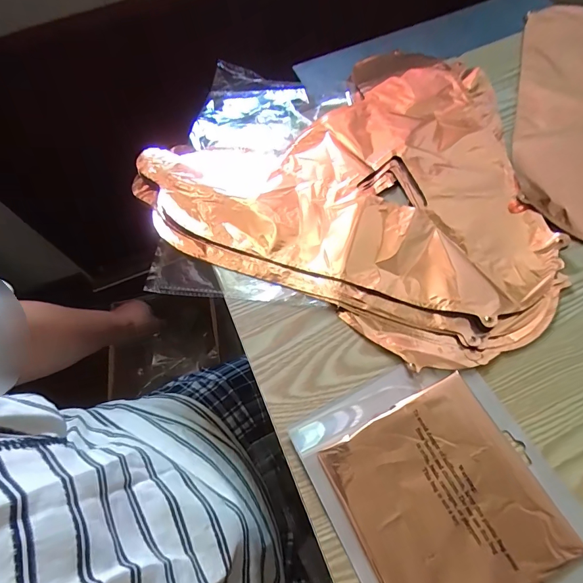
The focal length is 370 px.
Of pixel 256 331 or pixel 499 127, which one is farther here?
pixel 499 127

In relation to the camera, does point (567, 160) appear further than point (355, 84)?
No

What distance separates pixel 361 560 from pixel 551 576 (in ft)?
0.415

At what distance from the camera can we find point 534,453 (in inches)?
11.36

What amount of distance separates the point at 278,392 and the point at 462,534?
0.543ft

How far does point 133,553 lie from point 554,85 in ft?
2.152

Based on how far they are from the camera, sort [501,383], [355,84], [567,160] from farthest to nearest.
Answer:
[355,84] → [567,160] → [501,383]

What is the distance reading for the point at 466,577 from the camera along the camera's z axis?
0.252m

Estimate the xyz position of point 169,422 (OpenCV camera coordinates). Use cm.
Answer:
(-14.1, 15.2, 42.7)

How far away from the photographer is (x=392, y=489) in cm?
27.3

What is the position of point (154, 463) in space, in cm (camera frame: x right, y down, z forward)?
(-11.8, 14.7, 31.6)

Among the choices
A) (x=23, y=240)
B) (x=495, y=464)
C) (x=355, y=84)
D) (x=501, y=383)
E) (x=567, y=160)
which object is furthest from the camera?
(x=23, y=240)

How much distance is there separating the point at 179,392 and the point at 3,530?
32.6cm

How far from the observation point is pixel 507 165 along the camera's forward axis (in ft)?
1.338

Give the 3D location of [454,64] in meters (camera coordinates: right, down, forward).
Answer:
(0.220, -0.307, 0.498)

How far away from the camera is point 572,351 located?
32.2cm

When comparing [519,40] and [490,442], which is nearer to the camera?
[490,442]

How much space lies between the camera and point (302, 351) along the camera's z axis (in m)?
0.331

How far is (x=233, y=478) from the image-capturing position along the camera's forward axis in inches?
15.50

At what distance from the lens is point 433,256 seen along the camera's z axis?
1.179ft

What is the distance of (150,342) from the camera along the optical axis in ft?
2.898

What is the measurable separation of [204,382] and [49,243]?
85.6 cm

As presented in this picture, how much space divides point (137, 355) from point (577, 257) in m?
0.848
